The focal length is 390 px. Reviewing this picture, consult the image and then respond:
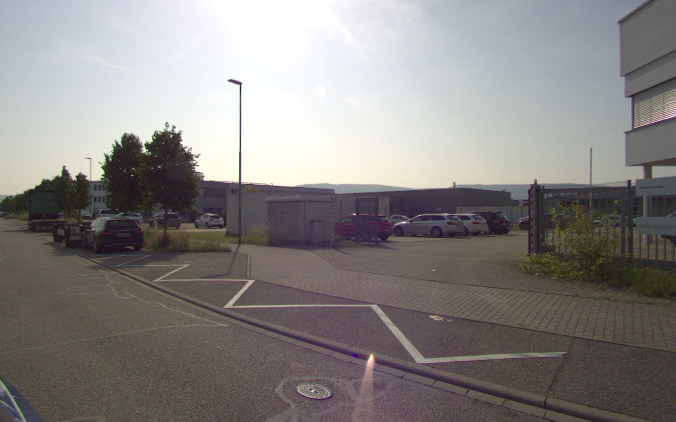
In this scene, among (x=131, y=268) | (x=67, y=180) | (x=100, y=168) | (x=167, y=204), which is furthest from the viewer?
(x=67, y=180)

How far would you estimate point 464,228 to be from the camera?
81.7 feet

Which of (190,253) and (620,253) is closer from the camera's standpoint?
(620,253)

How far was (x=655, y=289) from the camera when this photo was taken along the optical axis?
23.4 feet

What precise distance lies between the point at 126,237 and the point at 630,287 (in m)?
16.3

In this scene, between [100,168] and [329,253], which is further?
[100,168]

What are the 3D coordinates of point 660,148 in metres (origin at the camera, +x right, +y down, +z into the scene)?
(12.95, -2.44, 16.29)

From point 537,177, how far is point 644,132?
33.1ft

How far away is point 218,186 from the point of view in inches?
2674

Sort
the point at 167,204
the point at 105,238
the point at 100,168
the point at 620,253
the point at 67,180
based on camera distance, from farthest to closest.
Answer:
the point at 67,180
the point at 100,168
the point at 167,204
the point at 105,238
the point at 620,253

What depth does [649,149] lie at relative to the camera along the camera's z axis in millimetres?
16916

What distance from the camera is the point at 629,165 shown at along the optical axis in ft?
59.3

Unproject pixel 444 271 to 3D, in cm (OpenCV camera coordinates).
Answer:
(267, 148, 1004)

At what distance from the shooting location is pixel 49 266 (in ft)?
40.7

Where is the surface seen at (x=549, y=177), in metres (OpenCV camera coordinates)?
(5.68, -0.89, 10.76)

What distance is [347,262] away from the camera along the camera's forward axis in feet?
39.7

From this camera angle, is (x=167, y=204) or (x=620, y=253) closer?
(x=620, y=253)

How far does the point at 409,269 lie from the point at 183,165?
1226 cm

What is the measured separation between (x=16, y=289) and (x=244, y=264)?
5541 mm

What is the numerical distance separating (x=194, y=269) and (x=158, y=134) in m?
9.59

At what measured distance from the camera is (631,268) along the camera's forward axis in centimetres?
890

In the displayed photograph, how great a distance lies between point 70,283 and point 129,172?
48.2 feet

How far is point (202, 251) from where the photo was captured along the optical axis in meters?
15.5
